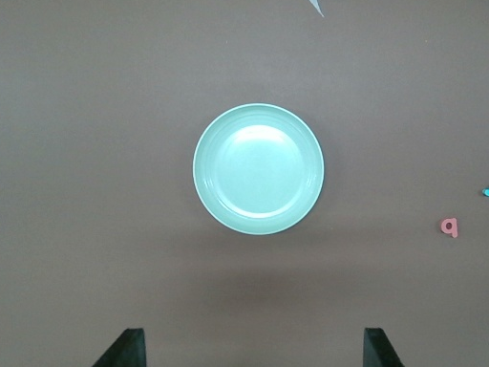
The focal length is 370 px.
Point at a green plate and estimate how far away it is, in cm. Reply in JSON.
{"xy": [257, 168], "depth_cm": 57.9}
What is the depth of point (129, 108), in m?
0.571
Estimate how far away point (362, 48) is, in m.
0.560
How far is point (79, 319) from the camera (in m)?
0.617
